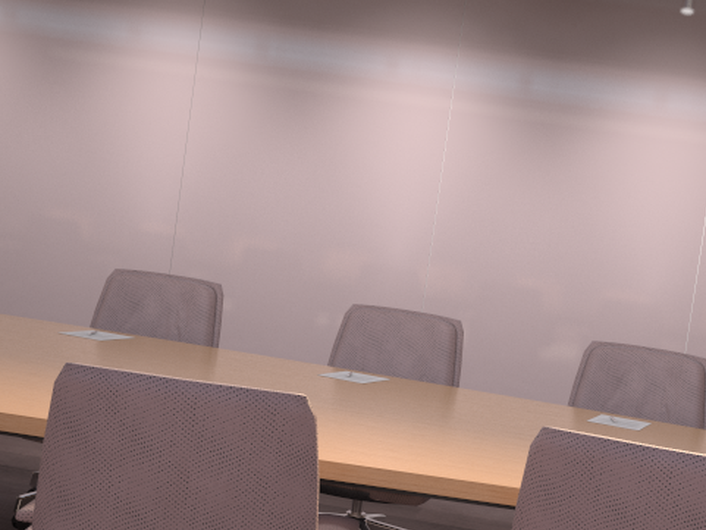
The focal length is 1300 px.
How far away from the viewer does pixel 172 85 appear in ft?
26.2

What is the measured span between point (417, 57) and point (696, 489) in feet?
18.6

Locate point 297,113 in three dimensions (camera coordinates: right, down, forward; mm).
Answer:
(-325, -895, 7829)

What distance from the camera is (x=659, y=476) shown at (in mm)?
2264

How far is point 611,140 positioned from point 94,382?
18.1 ft

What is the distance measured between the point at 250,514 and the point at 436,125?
17.9ft

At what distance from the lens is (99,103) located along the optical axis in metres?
8.07

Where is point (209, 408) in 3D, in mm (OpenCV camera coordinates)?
(-256, 258, 2351)

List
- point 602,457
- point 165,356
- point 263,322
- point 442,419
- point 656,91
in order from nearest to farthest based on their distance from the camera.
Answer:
point 602,457, point 442,419, point 165,356, point 656,91, point 263,322

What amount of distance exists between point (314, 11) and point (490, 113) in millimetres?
1214

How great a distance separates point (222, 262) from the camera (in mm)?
7927

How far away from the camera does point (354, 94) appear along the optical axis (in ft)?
25.5

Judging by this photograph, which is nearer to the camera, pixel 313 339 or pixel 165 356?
pixel 165 356

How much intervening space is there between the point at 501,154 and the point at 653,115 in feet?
2.98

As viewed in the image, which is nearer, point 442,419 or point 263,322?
point 442,419

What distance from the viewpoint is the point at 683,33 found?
737 centimetres

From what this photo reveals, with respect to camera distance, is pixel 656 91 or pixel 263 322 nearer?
pixel 656 91

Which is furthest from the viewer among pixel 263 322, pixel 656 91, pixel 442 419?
pixel 263 322

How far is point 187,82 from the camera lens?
796 centimetres

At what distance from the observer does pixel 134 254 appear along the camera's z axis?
804 centimetres

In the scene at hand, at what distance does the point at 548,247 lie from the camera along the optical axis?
7535mm

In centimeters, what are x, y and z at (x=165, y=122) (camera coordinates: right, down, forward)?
(-112, -85, 799)

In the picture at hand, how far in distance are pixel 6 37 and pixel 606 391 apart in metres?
4.92
